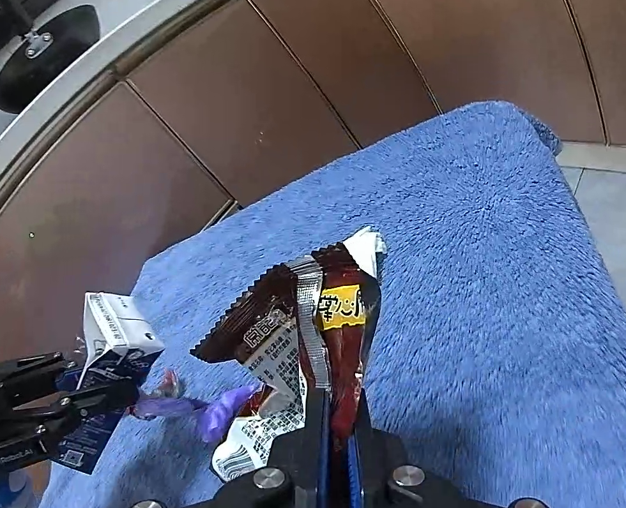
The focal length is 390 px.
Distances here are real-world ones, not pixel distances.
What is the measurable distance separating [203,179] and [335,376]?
2.008 ft

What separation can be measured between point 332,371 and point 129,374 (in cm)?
16.4

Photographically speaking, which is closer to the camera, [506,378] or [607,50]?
[506,378]

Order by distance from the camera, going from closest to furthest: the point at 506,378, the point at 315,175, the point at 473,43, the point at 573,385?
the point at 573,385 < the point at 506,378 < the point at 315,175 < the point at 473,43

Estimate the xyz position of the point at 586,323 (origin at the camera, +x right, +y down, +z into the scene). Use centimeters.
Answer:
(12.8, 2.9, 15.1)

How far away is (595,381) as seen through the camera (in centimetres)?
13.0

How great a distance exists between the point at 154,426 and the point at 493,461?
284 millimetres

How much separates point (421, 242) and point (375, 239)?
3.4 centimetres

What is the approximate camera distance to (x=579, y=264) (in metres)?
0.17

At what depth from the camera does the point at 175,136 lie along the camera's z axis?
624 mm

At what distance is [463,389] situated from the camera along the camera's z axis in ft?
0.56

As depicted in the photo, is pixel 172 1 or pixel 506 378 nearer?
pixel 506 378

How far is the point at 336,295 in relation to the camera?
120 millimetres

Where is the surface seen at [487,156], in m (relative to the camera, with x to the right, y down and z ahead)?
(0.135, -0.079, 0.280)

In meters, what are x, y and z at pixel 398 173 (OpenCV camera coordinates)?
(0.074, -0.072, 0.337)

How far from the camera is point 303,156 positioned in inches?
30.54

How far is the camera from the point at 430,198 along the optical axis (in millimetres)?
288

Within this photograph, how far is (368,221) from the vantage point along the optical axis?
0.31 metres

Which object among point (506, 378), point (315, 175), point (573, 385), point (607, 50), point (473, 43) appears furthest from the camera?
point (473, 43)

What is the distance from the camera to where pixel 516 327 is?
17.5cm

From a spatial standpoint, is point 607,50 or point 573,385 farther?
point 607,50

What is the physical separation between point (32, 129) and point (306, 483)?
63.2 cm

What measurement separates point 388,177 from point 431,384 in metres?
0.21
